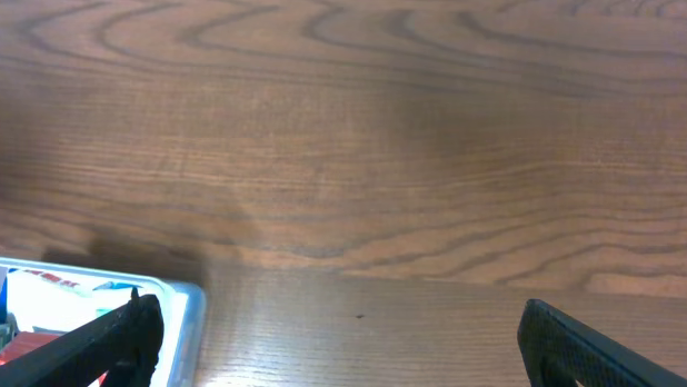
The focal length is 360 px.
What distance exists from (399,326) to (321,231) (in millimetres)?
111

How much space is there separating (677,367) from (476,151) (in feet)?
0.809

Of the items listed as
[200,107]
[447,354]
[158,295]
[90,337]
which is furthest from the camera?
[200,107]

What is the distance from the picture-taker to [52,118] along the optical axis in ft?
1.253

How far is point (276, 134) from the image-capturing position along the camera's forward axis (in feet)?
1.202

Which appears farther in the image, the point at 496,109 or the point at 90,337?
the point at 496,109

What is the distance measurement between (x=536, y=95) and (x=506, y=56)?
0.168 feet

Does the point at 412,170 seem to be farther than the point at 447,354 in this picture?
Yes

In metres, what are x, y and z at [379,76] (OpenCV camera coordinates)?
(0.038, -0.122, 0.374)

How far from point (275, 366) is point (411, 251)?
0.161 metres

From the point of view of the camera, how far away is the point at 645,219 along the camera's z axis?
33.2 centimetres

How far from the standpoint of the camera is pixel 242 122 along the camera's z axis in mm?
371

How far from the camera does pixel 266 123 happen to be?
369 mm

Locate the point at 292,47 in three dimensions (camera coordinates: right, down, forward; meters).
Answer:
(-0.054, -0.157, 0.386)

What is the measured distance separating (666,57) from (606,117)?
3.64 inches

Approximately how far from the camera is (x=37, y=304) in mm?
277

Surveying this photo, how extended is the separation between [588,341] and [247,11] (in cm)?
42.8

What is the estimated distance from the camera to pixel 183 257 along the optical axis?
1.131 ft

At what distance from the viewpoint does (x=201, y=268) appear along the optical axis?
34.2 cm

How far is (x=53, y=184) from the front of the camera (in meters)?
0.366

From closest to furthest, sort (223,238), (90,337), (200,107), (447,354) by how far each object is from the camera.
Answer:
(90,337) < (447,354) < (223,238) < (200,107)

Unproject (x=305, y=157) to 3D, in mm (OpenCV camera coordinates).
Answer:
(-38, -36, 360)

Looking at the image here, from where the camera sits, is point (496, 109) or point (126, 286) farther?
point (496, 109)
